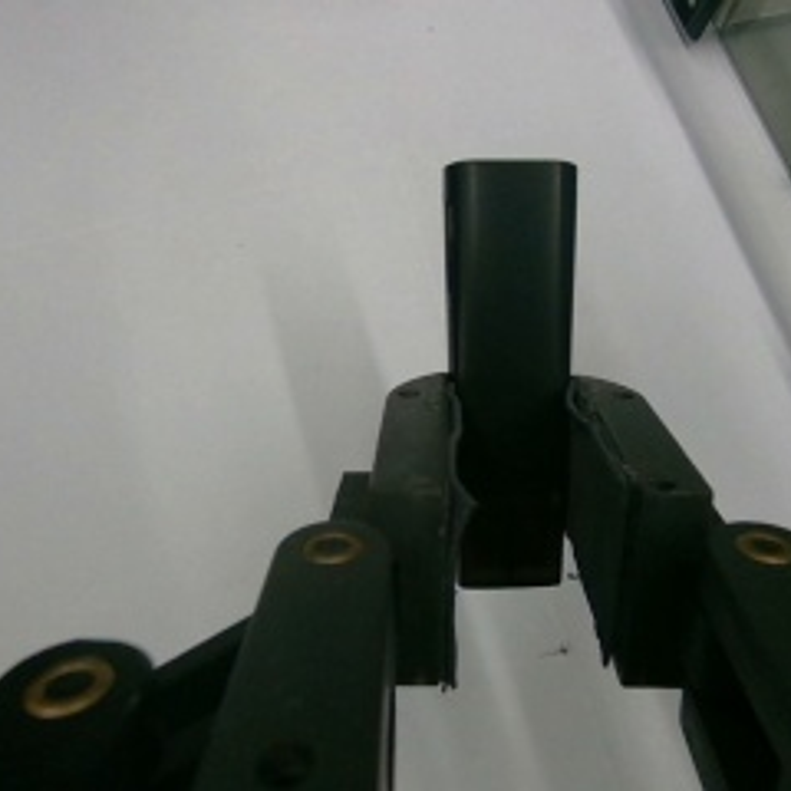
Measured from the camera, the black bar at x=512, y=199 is 9 cm away.
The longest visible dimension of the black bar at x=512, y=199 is 6 cm.
